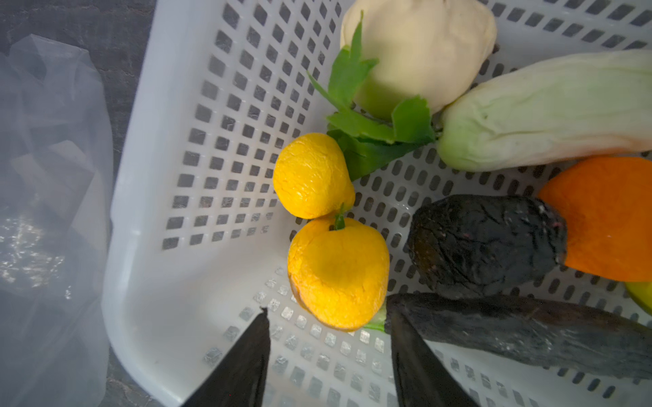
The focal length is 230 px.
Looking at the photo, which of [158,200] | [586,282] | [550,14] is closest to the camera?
[158,200]

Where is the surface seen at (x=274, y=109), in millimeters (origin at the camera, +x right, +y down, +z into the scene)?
(-34, -50, 142)

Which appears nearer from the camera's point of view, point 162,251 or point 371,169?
point 162,251

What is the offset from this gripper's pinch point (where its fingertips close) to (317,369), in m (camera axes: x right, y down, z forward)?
(-0.006, 0.043, 0.037)

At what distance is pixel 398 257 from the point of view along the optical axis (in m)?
0.178

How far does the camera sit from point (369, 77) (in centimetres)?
11.0

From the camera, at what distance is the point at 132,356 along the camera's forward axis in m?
0.105

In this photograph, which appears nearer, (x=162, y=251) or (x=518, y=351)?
(x=162, y=251)

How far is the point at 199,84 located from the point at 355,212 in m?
0.127

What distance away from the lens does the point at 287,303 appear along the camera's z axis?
162 millimetres

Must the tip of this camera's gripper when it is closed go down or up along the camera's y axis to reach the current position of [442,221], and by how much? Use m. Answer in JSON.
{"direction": "up", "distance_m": 0.038}

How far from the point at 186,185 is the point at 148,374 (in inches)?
3.23

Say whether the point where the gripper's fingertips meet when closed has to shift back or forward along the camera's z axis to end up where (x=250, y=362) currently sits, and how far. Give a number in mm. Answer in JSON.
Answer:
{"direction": "back", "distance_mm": 21}

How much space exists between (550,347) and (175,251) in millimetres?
206

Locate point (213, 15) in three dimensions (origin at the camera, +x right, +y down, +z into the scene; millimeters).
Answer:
(-48, -70, 94)

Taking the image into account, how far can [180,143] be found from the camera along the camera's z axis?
10.1 centimetres

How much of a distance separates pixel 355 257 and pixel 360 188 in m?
0.069

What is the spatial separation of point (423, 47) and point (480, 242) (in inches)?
3.49

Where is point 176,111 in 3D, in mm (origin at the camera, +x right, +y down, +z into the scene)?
(-65, -33, 97)

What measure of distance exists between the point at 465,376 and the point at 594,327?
7.5 centimetres

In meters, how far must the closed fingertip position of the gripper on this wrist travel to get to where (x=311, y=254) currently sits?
0.040

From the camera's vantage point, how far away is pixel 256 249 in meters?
0.171

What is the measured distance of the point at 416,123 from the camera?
0.105 meters

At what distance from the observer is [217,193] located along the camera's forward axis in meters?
0.127

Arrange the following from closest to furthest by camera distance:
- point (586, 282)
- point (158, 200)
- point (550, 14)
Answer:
point (158, 200) → point (550, 14) → point (586, 282)

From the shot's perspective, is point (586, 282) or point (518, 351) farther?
point (586, 282)

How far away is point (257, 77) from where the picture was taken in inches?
4.86
